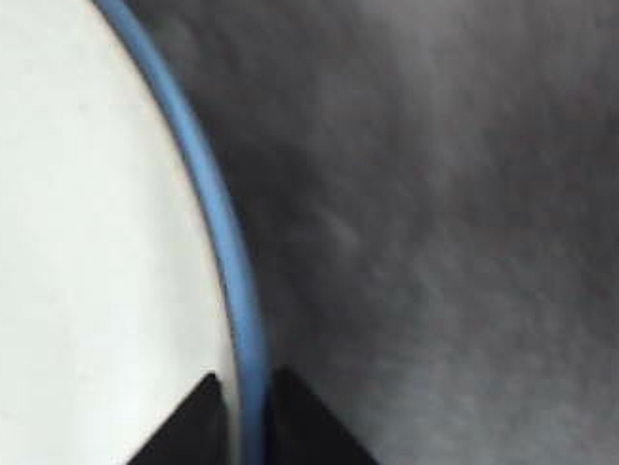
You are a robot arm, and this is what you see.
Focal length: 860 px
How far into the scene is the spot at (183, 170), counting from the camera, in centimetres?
Depth: 11.9cm.
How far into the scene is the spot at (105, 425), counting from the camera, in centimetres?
Depth: 15.1cm.
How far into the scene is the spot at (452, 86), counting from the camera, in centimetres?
Depth: 16.0cm.
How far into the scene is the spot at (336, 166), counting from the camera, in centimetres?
Depth: 16.5cm.
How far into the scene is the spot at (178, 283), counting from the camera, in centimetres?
Depth: 14.1cm.
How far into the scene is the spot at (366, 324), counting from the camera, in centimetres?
Depth: 16.3cm.
